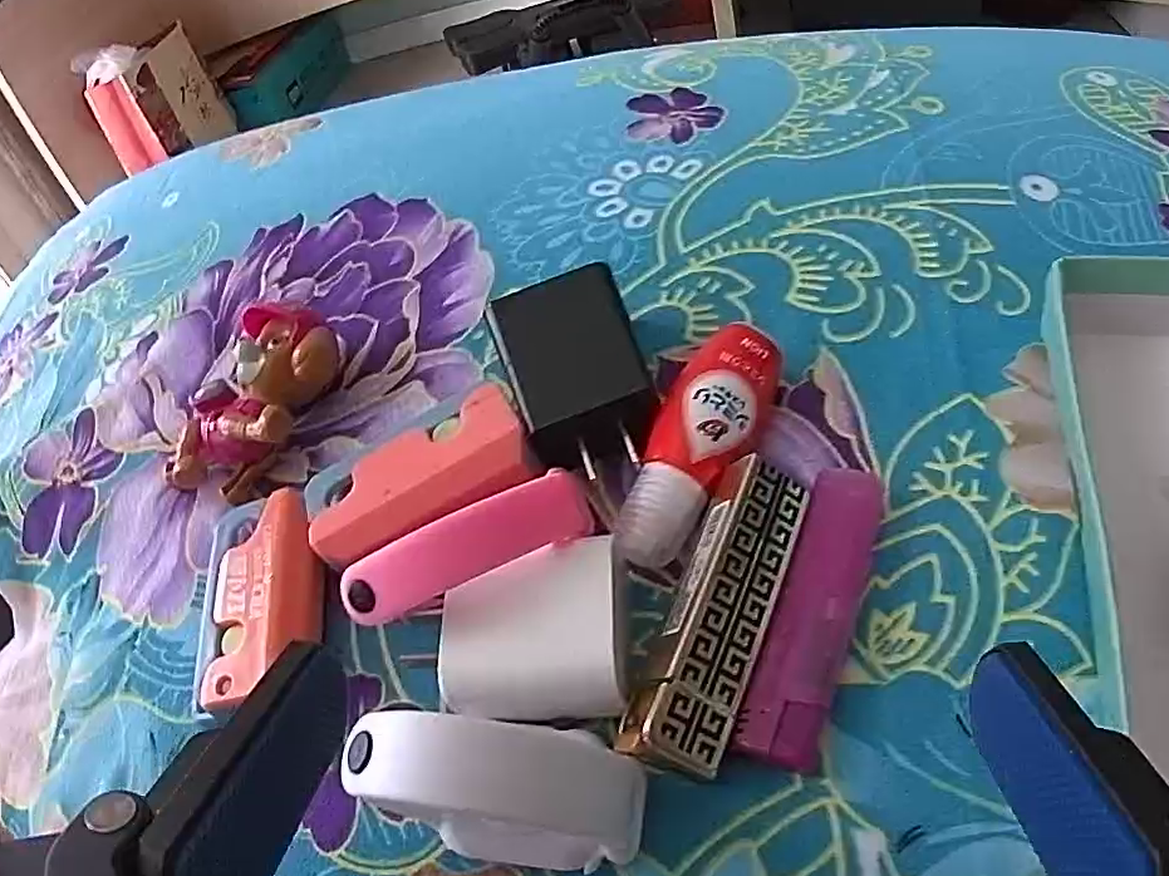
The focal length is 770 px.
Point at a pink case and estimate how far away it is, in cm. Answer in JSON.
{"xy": [457, 556], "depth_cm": 16.9}
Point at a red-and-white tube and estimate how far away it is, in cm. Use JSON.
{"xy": [708, 437], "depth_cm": 20.4}
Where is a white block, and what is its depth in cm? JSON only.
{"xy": [533, 638], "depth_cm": 16.8}
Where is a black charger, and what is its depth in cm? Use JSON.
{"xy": [570, 368], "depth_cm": 21.5}
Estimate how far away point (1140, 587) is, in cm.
16.3
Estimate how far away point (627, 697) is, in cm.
16.6
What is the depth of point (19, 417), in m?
0.298
